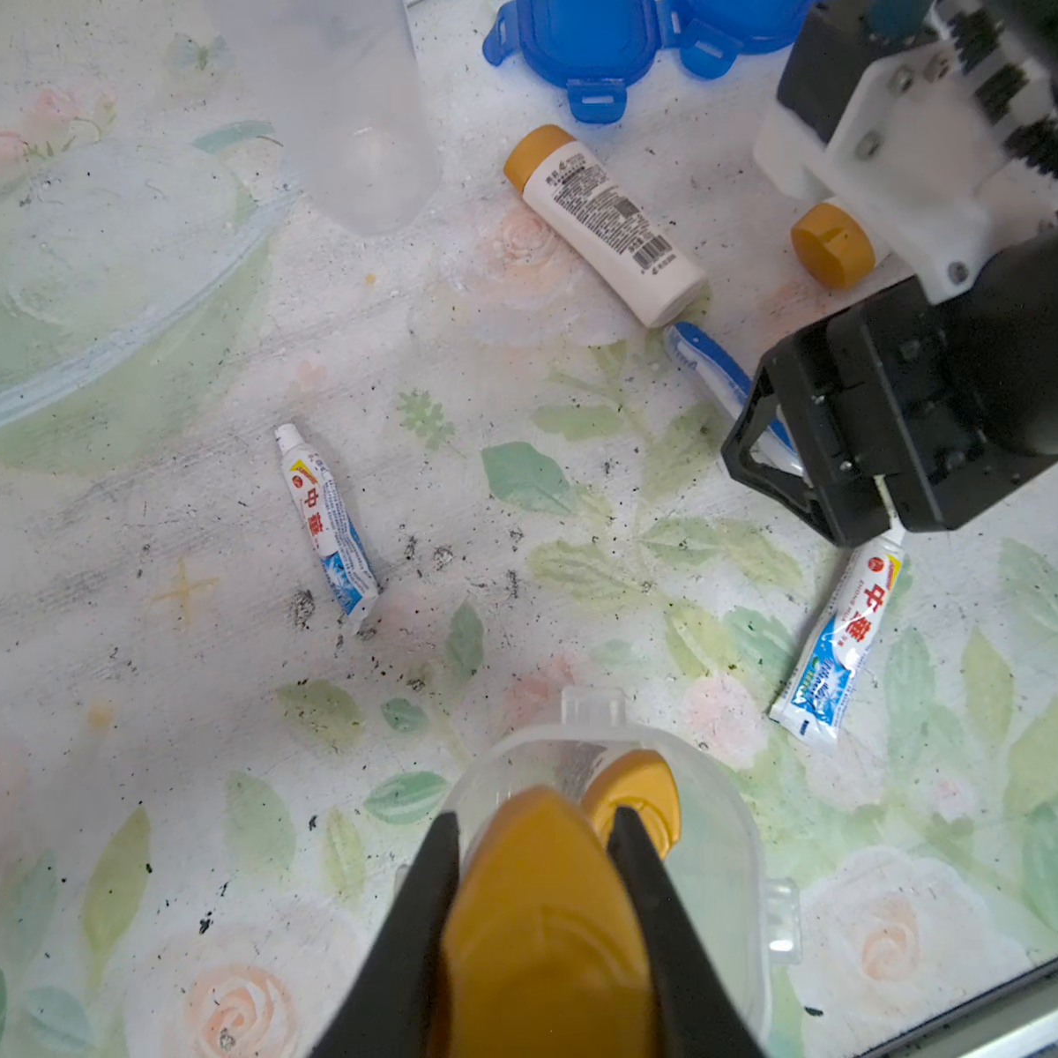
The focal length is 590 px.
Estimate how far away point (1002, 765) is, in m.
0.26
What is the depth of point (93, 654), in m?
0.28
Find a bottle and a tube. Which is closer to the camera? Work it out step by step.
Bottle: pixel (541, 924), depth ≈ 6.7 cm
Tube: pixel (325, 521), depth ≈ 27.4 cm
Depths: 6.7 < 27.4
Answer: bottle
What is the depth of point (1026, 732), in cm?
26.0
